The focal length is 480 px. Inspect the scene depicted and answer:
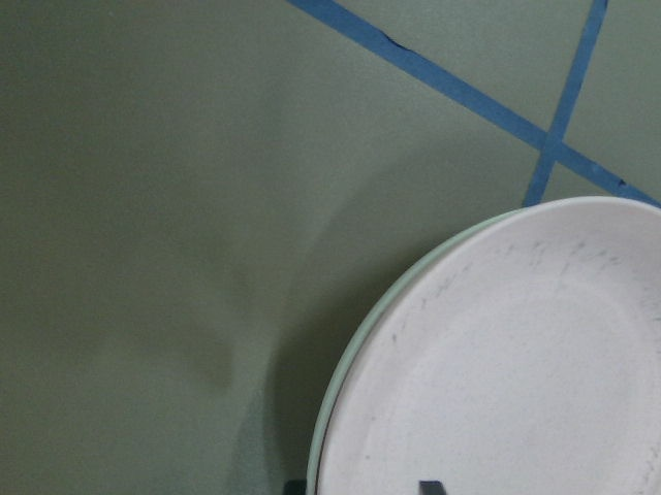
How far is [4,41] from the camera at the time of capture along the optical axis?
156 mm

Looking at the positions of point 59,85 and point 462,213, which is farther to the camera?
point 462,213

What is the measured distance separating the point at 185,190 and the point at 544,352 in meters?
0.174

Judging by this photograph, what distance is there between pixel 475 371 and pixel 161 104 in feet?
0.552

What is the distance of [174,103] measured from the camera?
0.175m

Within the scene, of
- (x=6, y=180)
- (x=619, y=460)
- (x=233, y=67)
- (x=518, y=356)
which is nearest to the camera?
(x=6, y=180)

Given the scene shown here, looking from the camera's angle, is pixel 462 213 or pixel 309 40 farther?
pixel 462 213

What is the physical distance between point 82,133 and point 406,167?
12.6 centimetres

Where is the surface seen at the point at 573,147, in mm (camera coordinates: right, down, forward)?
(121, -51, 239)

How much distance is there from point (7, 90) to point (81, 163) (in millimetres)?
31

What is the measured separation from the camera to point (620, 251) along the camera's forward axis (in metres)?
0.210

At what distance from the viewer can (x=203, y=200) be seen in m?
0.181

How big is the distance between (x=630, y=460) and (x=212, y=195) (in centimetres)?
24.6

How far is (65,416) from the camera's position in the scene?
0.171 meters

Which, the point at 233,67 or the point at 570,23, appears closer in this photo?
the point at 233,67

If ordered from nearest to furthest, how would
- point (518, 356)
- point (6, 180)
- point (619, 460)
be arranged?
point (6, 180) < point (518, 356) < point (619, 460)

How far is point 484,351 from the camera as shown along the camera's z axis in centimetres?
21.1

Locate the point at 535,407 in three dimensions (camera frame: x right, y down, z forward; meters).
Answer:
(0.096, 0.074, 0.225)

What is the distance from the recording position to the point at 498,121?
222mm

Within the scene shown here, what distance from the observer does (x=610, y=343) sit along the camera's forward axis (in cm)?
23.3

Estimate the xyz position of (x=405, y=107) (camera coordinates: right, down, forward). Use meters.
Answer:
(0.032, -0.061, 0.205)

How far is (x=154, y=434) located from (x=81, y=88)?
0.422 ft

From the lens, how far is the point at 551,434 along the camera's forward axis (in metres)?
0.230
